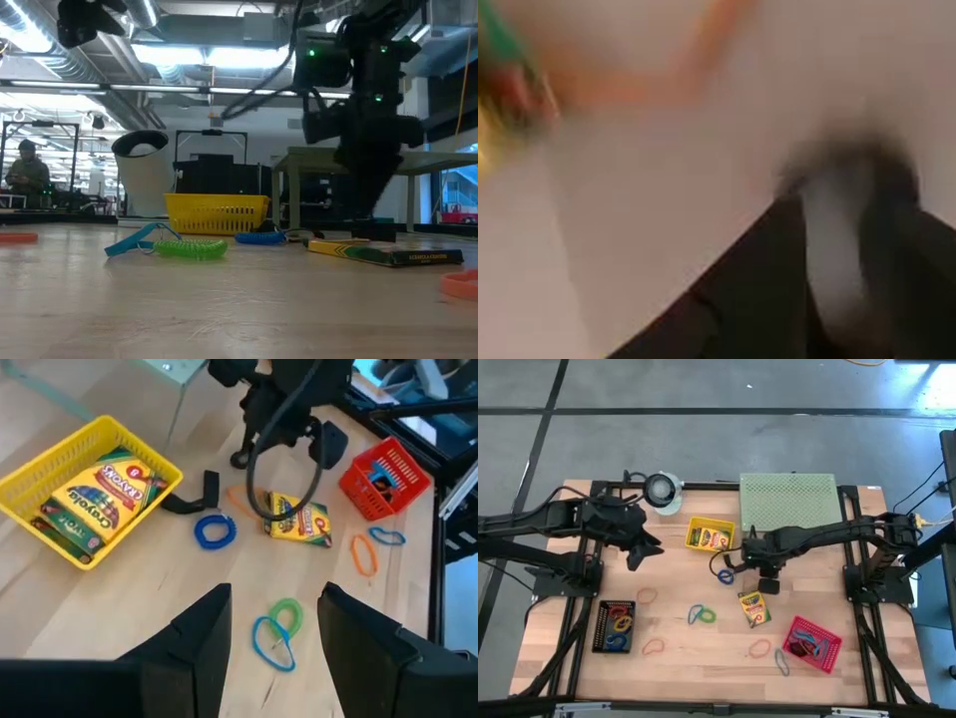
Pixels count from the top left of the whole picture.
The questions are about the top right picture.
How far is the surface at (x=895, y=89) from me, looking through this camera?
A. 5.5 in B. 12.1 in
A
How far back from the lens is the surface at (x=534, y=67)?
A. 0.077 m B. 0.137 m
B
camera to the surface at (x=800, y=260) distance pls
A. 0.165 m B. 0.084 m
B
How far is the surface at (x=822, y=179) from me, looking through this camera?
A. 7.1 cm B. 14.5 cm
B
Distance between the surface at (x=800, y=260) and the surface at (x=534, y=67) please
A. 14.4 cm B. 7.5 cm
B
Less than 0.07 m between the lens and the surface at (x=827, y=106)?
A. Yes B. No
B
